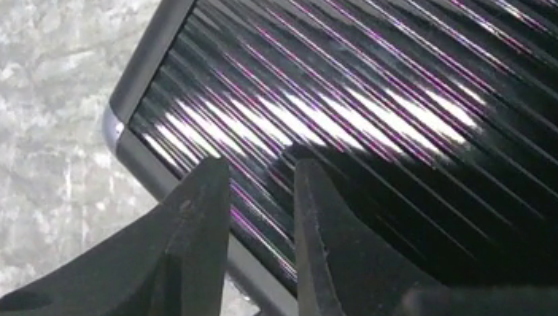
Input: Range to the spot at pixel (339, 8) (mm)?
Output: 146 mm.
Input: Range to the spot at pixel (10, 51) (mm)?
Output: 304 mm.
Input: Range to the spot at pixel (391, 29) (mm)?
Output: 140 mm.
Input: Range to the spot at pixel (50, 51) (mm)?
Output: 291 mm.
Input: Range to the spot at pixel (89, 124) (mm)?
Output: 283 mm.
